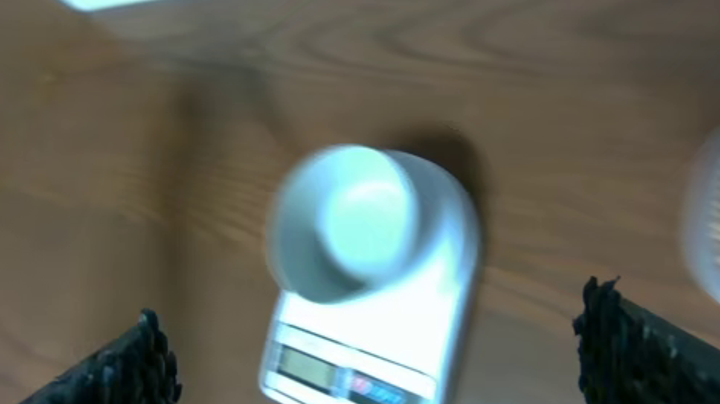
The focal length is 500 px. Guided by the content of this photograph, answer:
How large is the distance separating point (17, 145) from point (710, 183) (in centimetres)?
100.2

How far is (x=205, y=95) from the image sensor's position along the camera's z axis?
634 millimetres

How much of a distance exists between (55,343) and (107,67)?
1.429 feet

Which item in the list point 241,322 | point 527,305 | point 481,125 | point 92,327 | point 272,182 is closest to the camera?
point 527,305

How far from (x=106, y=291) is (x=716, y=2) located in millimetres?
674

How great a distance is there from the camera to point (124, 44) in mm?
793

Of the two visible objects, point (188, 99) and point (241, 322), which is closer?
point (241, 322)

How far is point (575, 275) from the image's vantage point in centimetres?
34.8

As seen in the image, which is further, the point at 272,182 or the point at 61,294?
the point at 61,294

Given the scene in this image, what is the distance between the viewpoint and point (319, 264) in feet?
1.312

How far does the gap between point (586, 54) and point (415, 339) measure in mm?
264

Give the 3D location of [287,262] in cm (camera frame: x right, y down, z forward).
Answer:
(-5.5, 4.6, 38.0)

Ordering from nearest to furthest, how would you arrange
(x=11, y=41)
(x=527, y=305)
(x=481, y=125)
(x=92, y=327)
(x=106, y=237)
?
(x=527, y=305), (x=481, y=125), (x=92, y=327), (x=106, y=237), (x=11, y=41)

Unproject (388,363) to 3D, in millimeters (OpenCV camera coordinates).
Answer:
(21, 120, 376)

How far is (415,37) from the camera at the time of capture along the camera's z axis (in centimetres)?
48.9

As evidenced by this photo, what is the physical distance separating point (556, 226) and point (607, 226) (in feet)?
0.113

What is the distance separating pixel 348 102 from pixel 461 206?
0.630ft

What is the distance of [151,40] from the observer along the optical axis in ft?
2.478

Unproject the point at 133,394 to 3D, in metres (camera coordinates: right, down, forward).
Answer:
(-0.039, 0.033, 0.086)

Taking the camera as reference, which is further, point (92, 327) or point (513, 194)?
point (92, 327)

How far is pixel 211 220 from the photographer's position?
55.2 centimetres

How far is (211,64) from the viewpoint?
0.652 meters

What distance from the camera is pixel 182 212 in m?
0.580
